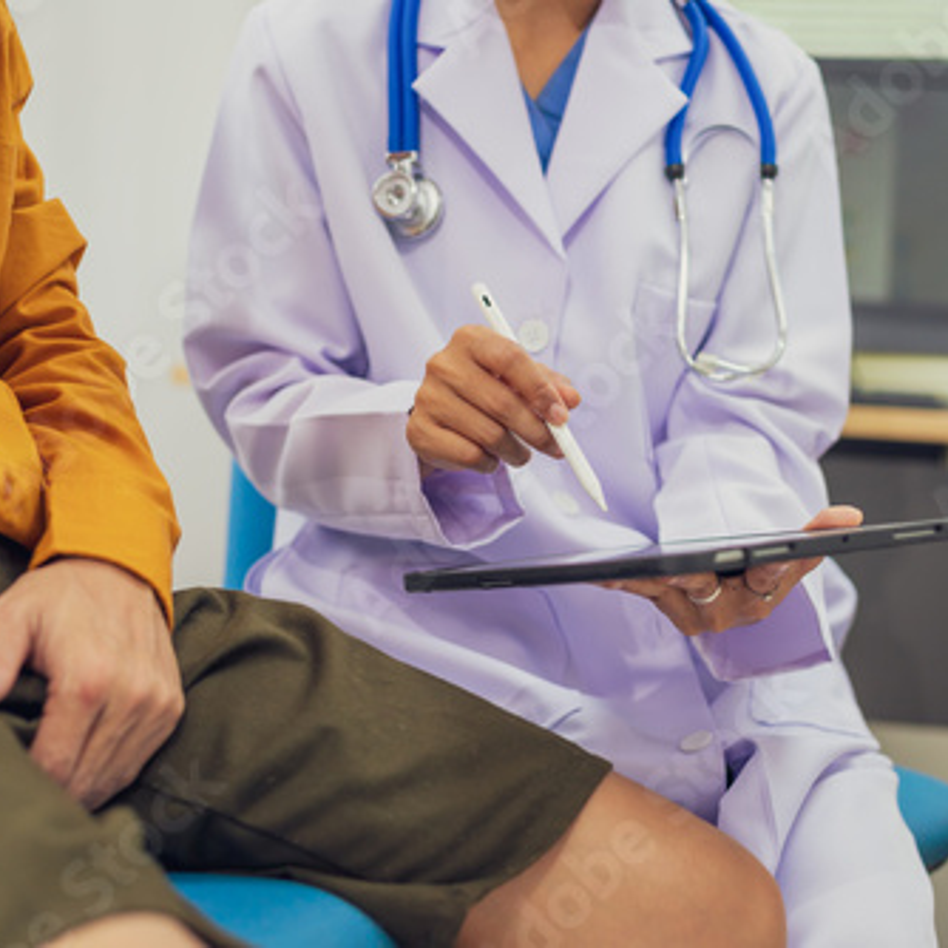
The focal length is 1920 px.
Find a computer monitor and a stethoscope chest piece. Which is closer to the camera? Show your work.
Computer monitor: at (921, 200), depth ≈ 201.2 cm
Stethoscope chest piece: at (407, 197), depth ≈ 116.1 cm
Depths: 116.1 < 201.2
Closer: stethoscope chest piece
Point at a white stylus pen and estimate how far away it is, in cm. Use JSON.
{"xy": [552, 427], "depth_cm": 102.0}
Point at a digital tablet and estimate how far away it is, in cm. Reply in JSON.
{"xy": [685, 557], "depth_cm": 89.4}
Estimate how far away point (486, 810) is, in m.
0.965
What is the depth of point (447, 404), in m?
1.045
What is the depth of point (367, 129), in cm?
120.4
